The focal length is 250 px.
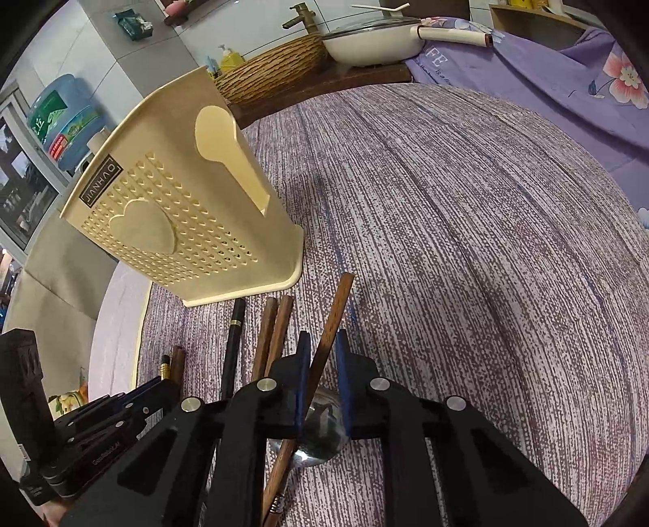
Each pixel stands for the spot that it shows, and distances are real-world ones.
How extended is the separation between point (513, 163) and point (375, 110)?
216 mm

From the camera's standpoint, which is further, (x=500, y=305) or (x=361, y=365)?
(x=500, y=305)

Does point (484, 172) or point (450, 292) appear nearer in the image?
point (450, 292)

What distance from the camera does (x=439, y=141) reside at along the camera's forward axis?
0.706 ft

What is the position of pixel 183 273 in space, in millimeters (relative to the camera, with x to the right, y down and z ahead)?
(-110, 0, 173)

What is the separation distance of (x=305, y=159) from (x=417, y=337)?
0.792 feet

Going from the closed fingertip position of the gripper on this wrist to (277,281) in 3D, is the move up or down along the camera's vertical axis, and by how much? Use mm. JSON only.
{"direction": "up", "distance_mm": 30}

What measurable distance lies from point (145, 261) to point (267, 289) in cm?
10.2

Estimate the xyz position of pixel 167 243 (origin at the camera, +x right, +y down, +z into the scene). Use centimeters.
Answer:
(-10.2, -1.9, 13.9)

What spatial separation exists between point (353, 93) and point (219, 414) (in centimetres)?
50.0

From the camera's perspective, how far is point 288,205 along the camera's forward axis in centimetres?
23.9

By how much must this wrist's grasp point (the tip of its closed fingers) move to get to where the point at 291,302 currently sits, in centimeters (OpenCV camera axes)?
(-2.4, -1.6, 4.7)

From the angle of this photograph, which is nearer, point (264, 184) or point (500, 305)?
point (500, 305)

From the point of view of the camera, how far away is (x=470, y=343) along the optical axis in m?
0.117

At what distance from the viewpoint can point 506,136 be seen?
0.186 m

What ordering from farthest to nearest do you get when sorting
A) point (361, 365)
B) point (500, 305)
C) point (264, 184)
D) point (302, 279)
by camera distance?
1. point (302, 279)
2. point (264, 184)
3. point (500, 305)
4. point (361, 365)

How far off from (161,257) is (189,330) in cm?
8.1

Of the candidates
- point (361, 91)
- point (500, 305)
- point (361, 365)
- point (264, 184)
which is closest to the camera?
point (361, 365)

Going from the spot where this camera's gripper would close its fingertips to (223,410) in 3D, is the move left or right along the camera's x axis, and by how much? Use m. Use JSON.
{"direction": "left", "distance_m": 0.034}

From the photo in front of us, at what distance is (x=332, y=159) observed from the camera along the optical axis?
26.0 centimetres

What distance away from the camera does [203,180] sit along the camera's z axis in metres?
0.105

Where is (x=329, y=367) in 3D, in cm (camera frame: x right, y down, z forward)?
(0.3, 5.6, 14.2)

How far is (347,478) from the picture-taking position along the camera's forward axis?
0.332 ft

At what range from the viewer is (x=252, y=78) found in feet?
1.653

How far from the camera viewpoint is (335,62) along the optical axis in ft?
2.010

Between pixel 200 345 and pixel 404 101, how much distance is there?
1.309ft

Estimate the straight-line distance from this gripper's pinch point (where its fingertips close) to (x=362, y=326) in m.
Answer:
0.030
